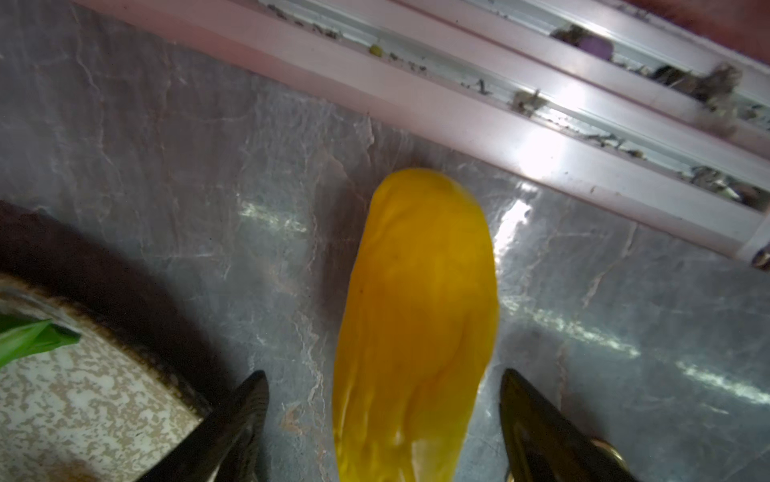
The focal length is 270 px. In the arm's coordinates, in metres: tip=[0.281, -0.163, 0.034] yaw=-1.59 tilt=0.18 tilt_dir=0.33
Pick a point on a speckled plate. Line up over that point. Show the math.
Speckled plate: pixel (97, 409)
Where the gripper would land: (385, 339)
Offset right in the picture ~ -0.136 m
Offset up in the picture ~ -0.036 m
Picture right, in the arm's axes = (cos(yaw), sin(yaw)) = (cos(-1.59), sin(-1.59)) = (-0.019, -1.000)
Picture up, in the arm's axes = (-sin(yaw), cos(yaw)) = (1.000, -0.019)
Move = offset right * picture right + offset up * picture up = -0.136 * (-0.019, -1.000) + (-0.036) * (1.000, -0.019) = (-0.033, 0.137) m
Goal = tip + move = (0.281, -0.163) + (-0.033, 0.137) = (0.248, -0.026) m
Distance to move = sqrt((-0.033)**2 + 0.137**2) = 0.141 m
Lined up before the move (within 0.02 m)? 0.141 >= 0.02, so no
